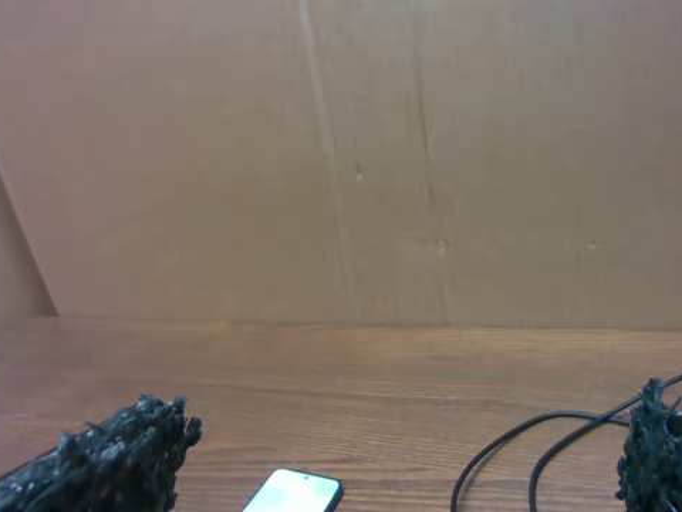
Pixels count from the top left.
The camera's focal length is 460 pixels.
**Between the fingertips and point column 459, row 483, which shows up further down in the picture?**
In the picture, point column 459, row 483 appears further down.

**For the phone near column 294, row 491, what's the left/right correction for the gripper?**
About 0.103 meters to the left, I think.

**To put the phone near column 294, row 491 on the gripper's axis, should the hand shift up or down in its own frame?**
The gripper should go down.

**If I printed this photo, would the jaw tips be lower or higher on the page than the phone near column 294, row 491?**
In the photo, the jaw tips appear higher than the phone near column 294, row 491.

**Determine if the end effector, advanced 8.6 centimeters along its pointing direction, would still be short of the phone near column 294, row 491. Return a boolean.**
True

